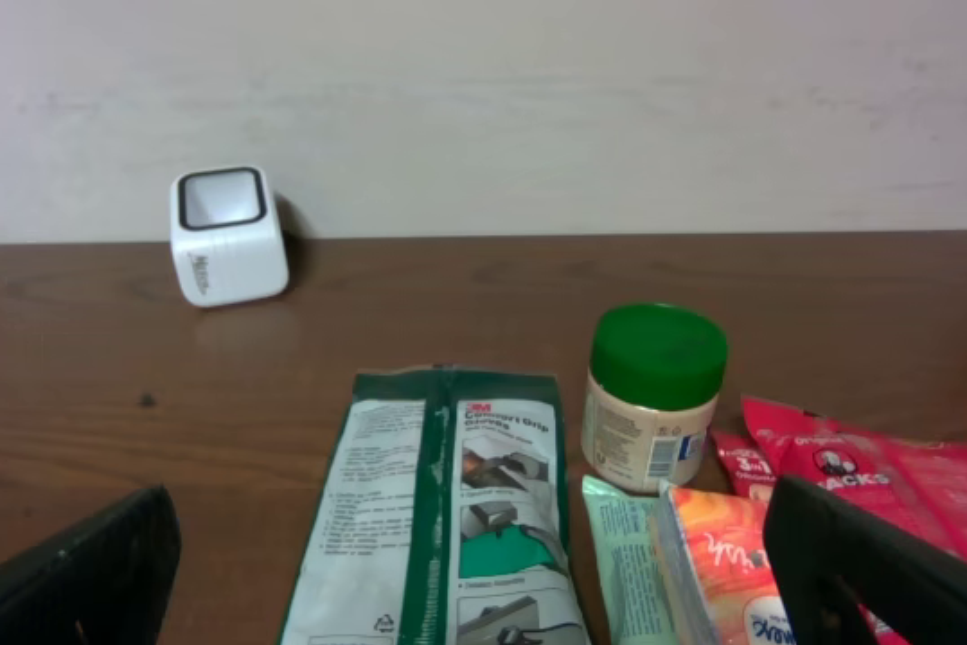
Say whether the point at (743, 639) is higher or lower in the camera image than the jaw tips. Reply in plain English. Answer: The point at (743, 639) is lower in the camera image.
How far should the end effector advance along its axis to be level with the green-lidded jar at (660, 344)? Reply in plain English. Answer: Around 0.187 m forward.
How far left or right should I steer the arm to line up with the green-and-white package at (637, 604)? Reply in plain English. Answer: Around 0.070 m to the right.
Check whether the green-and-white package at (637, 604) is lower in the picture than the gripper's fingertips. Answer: Yes.
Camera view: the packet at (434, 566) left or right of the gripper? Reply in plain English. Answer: I'd say left.
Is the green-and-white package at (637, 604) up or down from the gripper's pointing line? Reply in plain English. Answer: Move down.
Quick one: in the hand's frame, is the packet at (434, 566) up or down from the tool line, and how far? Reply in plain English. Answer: Estimate: 0.138 m down.
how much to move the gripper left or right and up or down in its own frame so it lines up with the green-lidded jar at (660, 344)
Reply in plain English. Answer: You'd move 0.097 m to the right and 0.059 m down.
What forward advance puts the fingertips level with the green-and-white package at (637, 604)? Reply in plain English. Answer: 0.095 m along the approach axis.
